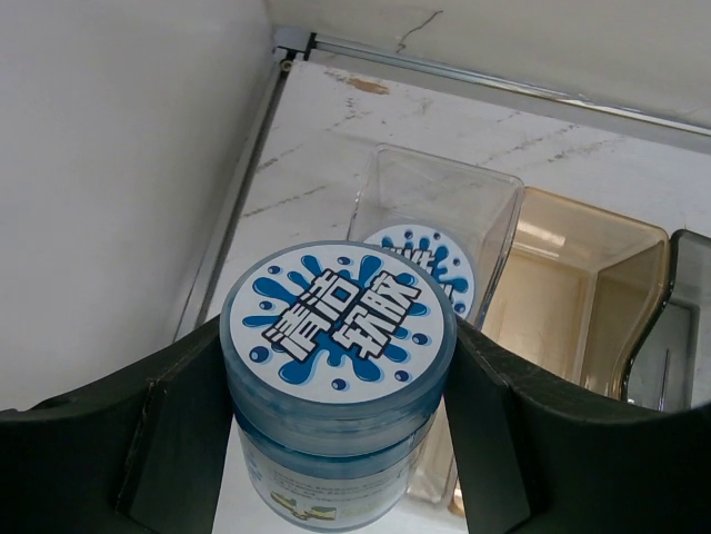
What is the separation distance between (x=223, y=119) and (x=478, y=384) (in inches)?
10.42

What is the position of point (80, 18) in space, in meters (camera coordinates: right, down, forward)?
(-0.104, -0.095, 0.161)

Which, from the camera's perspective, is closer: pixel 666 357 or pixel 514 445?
pixel 514 445

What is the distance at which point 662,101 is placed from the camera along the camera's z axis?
31.7 cm

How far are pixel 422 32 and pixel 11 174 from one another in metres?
0.273

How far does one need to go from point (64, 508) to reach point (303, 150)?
26.4 cm

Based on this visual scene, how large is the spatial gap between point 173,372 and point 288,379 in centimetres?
2.4

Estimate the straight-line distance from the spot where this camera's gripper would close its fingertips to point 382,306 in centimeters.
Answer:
3.7

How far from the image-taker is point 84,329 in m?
0.204

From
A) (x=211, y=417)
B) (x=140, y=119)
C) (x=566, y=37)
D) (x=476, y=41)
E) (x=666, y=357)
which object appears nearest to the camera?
(x=211, y=417)

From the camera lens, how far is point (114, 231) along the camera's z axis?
21.0cm

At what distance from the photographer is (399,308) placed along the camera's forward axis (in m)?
0.115

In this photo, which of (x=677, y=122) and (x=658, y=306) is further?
(x=677, y=122)

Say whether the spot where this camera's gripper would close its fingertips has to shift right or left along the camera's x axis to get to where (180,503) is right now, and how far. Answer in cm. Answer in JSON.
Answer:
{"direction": "left", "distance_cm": 3.2}

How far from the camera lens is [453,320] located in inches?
4.56

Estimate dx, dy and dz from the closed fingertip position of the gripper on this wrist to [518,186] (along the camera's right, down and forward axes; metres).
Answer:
(0.086, -0.060, 0.068)

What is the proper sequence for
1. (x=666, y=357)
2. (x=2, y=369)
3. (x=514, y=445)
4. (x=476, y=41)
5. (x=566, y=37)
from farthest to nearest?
(x=476, y=41)
(x=566, y=37)
(x=666, y=357)
(x=2, y=369)
(x=514, y=445)

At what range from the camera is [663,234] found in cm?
21.9

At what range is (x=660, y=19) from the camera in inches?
10.20

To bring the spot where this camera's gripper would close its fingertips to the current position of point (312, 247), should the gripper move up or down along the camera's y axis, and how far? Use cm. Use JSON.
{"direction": "up", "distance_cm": 2.4}

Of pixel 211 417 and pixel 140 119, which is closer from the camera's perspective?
pixel 211 417

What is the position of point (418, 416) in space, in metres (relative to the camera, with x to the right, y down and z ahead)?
(0.014, 0.034, 0.104)

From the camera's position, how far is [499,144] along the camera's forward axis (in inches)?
12.03

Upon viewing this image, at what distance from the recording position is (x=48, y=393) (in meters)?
0.190

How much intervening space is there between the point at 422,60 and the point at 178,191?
0.687ft

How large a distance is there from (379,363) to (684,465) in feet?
0.217

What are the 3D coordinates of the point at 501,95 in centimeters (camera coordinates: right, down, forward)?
(10.8, -13.4, 32.5)
